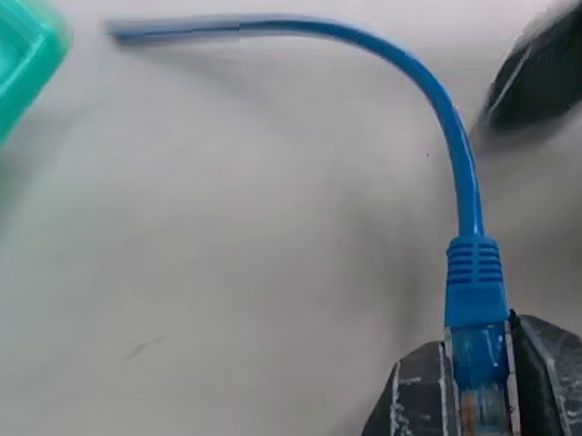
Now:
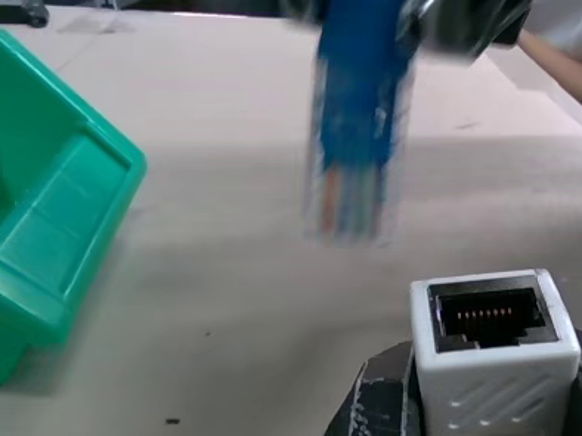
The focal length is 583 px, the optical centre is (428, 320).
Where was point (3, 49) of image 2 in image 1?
out of view
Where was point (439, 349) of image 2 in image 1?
moved
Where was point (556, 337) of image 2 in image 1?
moved
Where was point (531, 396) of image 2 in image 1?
moved
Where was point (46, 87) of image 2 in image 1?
out of view
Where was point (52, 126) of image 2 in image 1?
out of view
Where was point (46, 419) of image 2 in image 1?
out of view
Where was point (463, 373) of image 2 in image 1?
moved
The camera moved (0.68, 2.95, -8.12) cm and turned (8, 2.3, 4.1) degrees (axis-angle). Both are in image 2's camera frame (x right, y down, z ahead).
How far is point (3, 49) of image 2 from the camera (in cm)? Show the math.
In image 1: out of view, so can't triangulate
Estimated depth ≈ 20.7 cm
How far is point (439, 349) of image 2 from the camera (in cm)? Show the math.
In image 1: it moved, so can't triangulate
Estimated depth ≈ 7.7 cm
